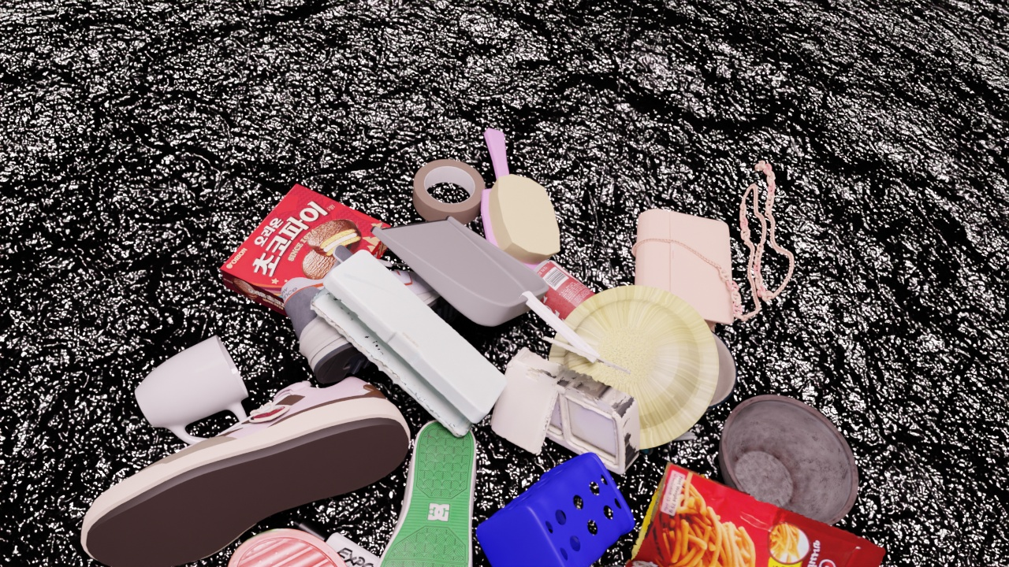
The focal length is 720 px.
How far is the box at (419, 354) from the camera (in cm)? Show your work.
Edge pixels: (330, 270), (490, 411)
Actual size across the view: about 20.5 cm
Apparent size = sqrt((490 - 330)^2 + (411 - 270)^2) = 213 px
Depth = focal length * actual size / apparent size = 720 * 20.5 / 213 = 69.3 cm
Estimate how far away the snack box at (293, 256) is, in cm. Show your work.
Edge pixels: (351, 207), (262, 305)
Actual size across the view: about 15.7 cm
Apparent size = sqrt((351 - 262)^2 + (305 - 207)^2) = 132 px
Depth = focal length * actual size / apparent size = 720 * 15.7 / 132 = 85.6 cm
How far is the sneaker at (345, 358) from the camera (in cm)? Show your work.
Edge pixels: (299, 351), (424, 281)
Actual size across the view: about 15.6 cm
Apparent size = sqrt((424 - 299)^2 + (351 - 281)^2) = 143 px
Depth = focal length * actual size / apparent size = 720 * 15.6 / 143 = 78.5 cm
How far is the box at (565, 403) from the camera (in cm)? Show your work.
Edge pixels: (503, 391), (639, 452)
Actual size across the view: about 14.5 cm
Apparent size = sqrt((639 - 503)^2 + (452 - 391)^2) = 149 px
Depth = focal length * actual size / apparent size = 720 * 14.5 / 149 = 70.1 cm
